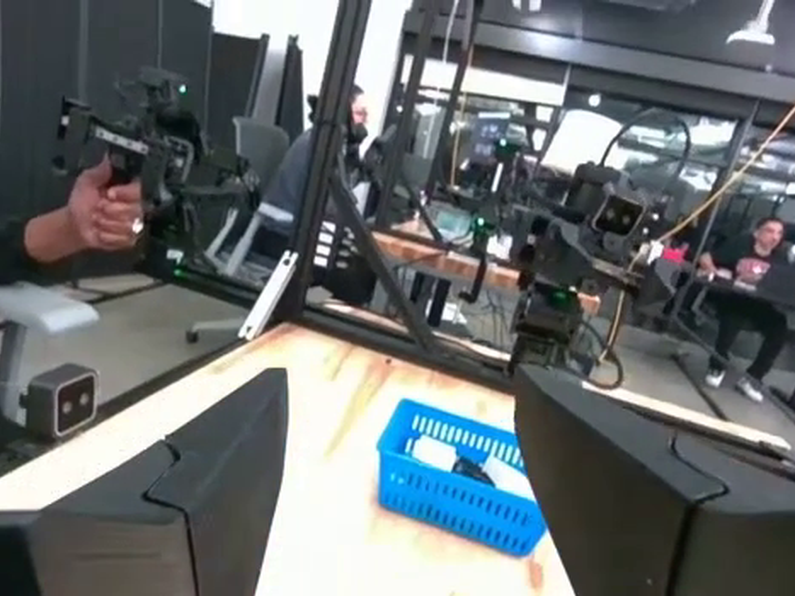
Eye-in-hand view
Q: In the wrist camera's image, what's the vertical gap between the blue tray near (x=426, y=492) and the gripper's pointing direction?
A. up: 24.2 cm
B. down: 24.2 cm
A: B
Q: right of the claw: the blue tray?
A. No
B. Yes
A: B
Q: What is the depth value of the blue tray?
A. 44.1 cm
B. 20.5 cm
C. 9.5 cm
D. 94.8 cm
A: A
